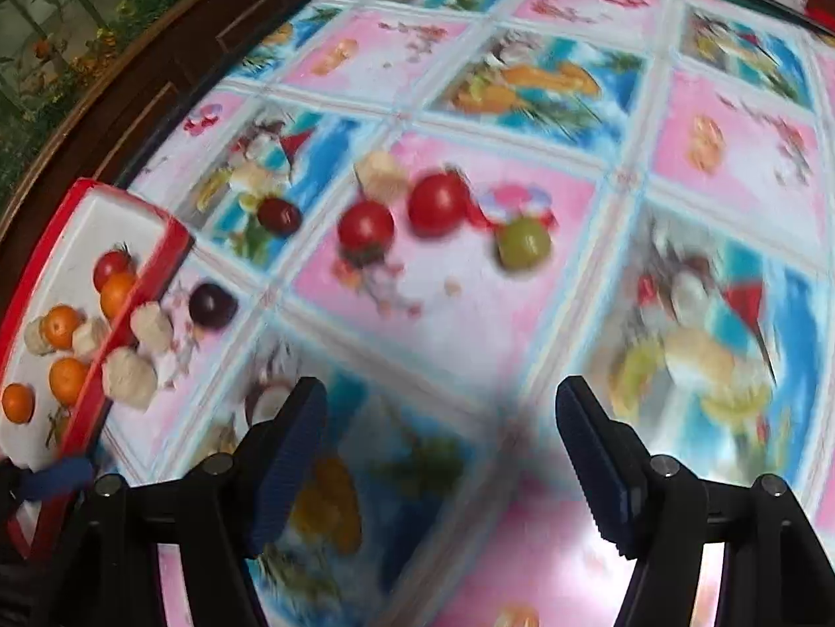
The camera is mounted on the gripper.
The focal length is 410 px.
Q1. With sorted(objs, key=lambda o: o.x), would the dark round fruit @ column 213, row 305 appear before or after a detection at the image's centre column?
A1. Before

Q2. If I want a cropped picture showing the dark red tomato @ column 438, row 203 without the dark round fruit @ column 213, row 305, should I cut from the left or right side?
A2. Left

